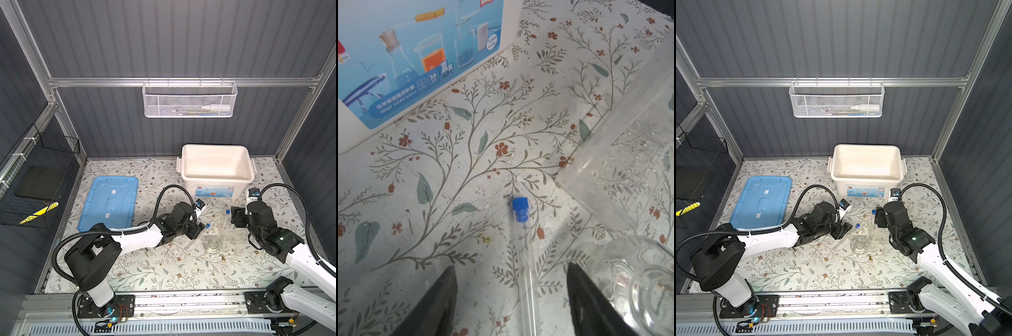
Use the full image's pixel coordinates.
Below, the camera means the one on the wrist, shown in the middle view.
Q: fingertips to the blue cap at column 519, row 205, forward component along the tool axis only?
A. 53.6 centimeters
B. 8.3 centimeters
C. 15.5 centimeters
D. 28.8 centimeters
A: B. 8.3 centimeters
